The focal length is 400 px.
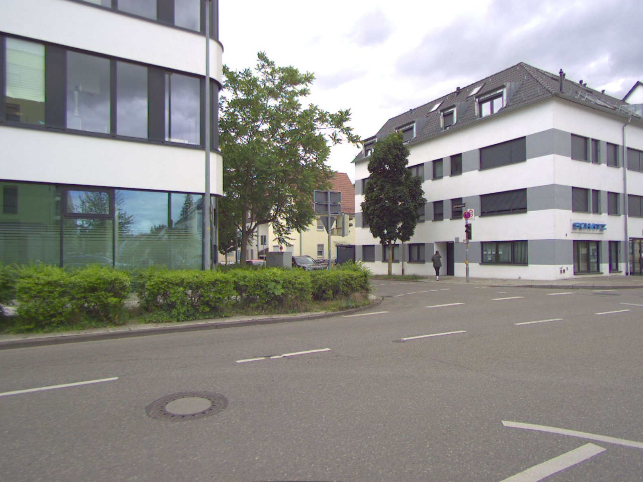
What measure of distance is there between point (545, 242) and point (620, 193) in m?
7.71

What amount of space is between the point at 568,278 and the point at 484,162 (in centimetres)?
859

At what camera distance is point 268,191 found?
1916 centimetres

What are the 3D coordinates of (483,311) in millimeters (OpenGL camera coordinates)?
(3911, -1645, -9794)

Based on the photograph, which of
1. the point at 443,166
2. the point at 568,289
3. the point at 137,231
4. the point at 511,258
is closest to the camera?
the point at 137,231

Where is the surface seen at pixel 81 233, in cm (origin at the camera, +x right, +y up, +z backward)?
(-693, 21, -1109)

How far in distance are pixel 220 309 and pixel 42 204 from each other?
235 inches

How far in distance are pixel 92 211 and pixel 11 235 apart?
205 centimetres

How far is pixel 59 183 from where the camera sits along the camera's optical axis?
10.8 meters

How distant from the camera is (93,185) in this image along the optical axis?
11.2 metres

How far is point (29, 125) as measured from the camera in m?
10.3

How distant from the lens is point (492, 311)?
972 cm

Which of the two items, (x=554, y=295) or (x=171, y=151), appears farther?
(x=554, y=295)

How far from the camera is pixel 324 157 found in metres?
18.3

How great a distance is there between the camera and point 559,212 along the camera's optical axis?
2162 centimetres

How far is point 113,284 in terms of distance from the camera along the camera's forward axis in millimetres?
8251

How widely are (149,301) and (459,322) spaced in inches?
269

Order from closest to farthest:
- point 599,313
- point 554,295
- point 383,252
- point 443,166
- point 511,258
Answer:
1. point 599,313
2. point 554,295
3. point 511,258
4. point 443,166
5. point 383,252

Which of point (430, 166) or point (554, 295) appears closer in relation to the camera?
point (554, 295)

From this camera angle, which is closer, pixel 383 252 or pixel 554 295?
pixel 554 295

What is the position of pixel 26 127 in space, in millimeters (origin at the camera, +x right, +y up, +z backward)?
(-7948, 2931, -10254)

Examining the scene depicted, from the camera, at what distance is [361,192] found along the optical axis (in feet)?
112

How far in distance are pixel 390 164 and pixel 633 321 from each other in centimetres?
1902
